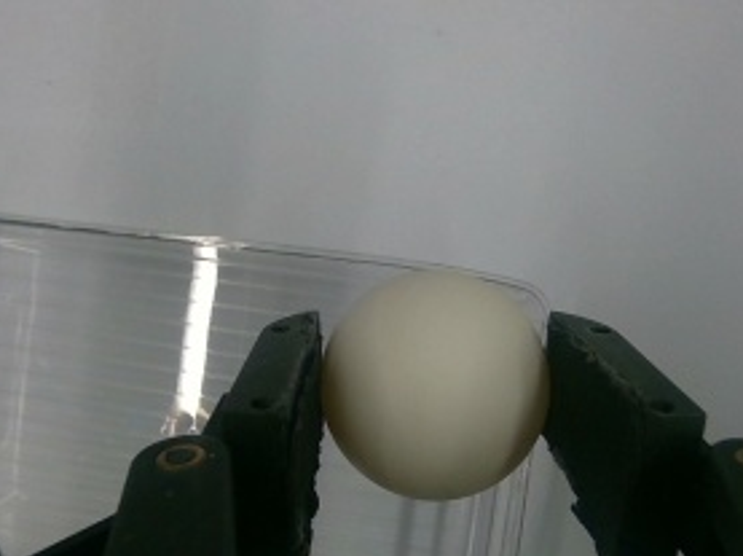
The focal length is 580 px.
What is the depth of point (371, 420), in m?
0.08
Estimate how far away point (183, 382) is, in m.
0.26
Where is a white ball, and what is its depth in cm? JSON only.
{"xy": [435, 372], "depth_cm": 8.0}
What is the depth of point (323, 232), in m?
0.25
